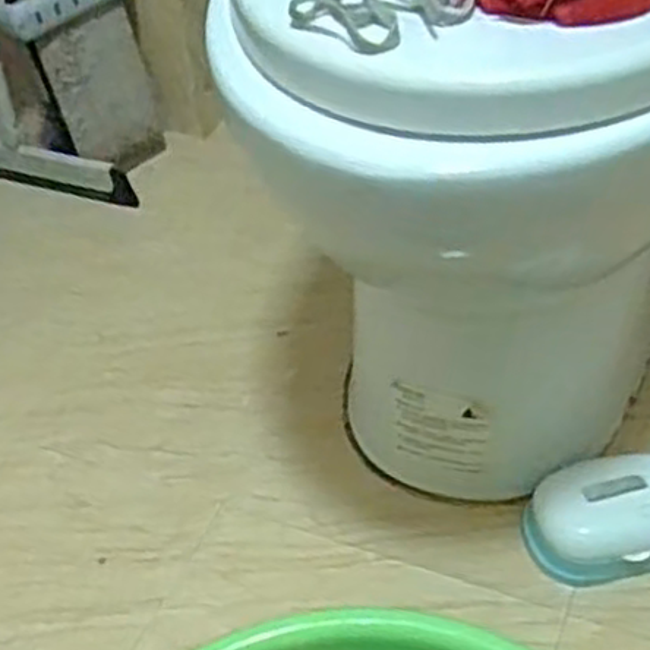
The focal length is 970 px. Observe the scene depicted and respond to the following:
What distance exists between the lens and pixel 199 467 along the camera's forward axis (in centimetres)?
86.0

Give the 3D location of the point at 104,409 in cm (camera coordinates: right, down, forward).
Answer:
(-20.6, 8.0, 91.0)

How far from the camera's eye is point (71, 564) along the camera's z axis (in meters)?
0.785

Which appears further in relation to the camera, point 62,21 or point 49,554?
point 62,21

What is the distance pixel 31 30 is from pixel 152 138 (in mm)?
190

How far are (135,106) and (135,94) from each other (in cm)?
1.3

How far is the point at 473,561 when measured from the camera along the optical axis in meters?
0.766

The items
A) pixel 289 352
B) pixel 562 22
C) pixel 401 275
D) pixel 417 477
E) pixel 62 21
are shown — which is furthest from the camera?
pixel 62 21

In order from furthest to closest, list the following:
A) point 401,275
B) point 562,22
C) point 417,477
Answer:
1. point 417,477
2. point 401,275
3. point 562,22

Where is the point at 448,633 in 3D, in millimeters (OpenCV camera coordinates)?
(74, 185, 563)

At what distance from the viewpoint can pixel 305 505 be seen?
0.814 metres

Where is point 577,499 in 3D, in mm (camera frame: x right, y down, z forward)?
(193, 134, 728)

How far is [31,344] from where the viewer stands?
3.195ft

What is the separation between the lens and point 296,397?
35.53 inches

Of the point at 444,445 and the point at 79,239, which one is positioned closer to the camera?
the point at 444,445

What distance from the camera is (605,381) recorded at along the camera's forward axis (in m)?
0.795

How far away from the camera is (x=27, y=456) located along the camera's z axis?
0.870 meters

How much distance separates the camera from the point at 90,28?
1.077 meters

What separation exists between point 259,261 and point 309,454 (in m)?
0.262

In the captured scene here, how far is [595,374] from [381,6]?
0.394 meters

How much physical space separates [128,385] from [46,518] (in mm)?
162

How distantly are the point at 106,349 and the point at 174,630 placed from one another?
327 millimetres

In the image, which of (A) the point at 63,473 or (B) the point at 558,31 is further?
(A) the point at 63,473
